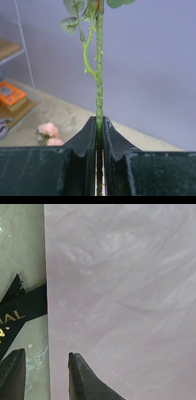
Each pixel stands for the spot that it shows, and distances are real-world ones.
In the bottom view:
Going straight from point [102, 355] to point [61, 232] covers 10.3 cm.
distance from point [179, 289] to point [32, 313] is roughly 11.3 cm
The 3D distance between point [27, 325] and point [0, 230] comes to 7.6 cm.
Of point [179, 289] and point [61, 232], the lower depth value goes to point [61, 232].
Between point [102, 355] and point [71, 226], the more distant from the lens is point [102, 355].
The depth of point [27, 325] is 24.3 cm.
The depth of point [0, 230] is 22.0 cm.
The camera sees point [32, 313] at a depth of 23.6 cm.
